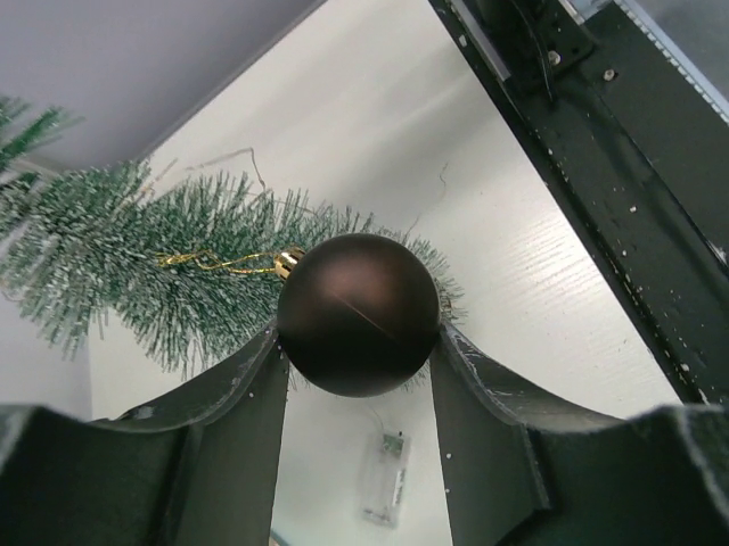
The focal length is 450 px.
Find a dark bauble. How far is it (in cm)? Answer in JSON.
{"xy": [358, 302], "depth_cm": 12.0}
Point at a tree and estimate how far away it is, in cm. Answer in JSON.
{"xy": [87, 233], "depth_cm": 19.6}
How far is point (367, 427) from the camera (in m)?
0.439
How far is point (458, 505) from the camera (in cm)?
10.1
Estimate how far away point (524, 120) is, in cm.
43.3
